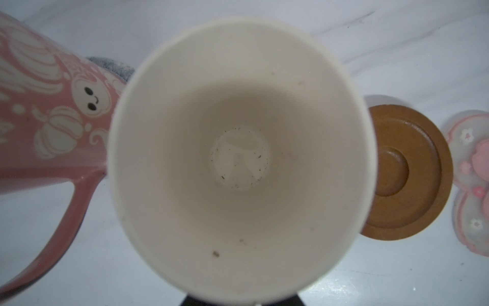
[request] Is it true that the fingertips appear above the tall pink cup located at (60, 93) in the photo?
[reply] no
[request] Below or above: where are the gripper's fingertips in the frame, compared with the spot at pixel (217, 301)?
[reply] above
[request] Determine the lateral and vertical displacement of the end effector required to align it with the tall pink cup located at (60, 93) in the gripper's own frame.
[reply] 86 mm left, 73 mm up
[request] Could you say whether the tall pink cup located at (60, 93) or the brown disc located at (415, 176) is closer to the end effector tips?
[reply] tall pink cup
